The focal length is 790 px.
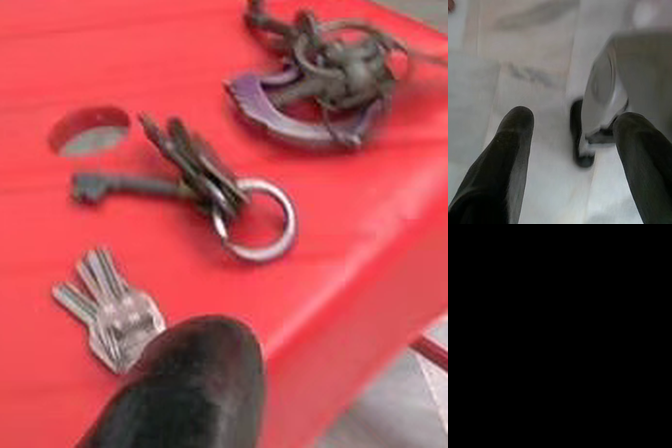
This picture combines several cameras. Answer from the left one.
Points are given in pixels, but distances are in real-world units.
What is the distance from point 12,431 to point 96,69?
16.8 centimetres

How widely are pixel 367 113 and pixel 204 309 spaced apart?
9.6cm

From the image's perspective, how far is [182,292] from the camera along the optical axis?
25.2cm

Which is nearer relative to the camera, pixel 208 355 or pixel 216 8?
pixel 208 355

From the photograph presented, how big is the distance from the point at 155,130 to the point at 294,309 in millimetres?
88

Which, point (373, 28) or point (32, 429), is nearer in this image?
point (32, 429)

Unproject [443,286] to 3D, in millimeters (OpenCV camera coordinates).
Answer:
(81, 23, 283)

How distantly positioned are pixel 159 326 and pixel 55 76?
0.150 metres

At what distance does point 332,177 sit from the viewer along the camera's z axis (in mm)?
273

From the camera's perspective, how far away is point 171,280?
0.841 ft

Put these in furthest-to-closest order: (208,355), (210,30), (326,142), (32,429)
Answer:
(210,30) > (326,142) > (32,429) > (208,355)

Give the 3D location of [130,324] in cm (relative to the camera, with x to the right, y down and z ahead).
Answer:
(-2.8, 3.1, 24.3)

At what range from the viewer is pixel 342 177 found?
27.1 centimetres

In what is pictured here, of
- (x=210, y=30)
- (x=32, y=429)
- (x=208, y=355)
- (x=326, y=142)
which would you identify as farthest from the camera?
(x=210, y=30)

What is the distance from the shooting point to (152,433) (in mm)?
67

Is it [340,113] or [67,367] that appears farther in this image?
[340,113]

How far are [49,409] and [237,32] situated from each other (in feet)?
0.596

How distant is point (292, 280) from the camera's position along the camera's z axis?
24.7 centimetres

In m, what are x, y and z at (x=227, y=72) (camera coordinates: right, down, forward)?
(0.002, -0.060, 0.323)

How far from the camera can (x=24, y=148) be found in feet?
1.049

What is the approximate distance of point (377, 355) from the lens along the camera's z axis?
0.271m

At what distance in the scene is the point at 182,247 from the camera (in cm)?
26.6

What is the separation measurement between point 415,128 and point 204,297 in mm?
101
